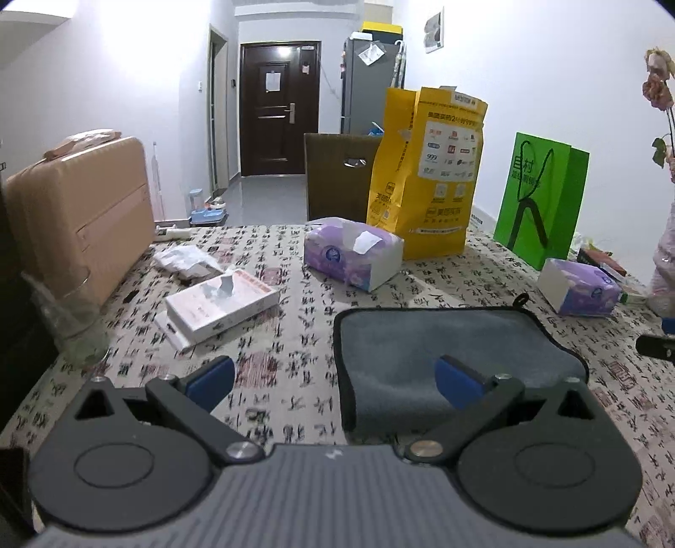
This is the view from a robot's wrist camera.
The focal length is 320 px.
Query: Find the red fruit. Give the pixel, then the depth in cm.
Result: This image doesn't seem to have a red fruit in it.
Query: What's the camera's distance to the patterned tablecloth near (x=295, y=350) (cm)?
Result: 34.8 centimetres.
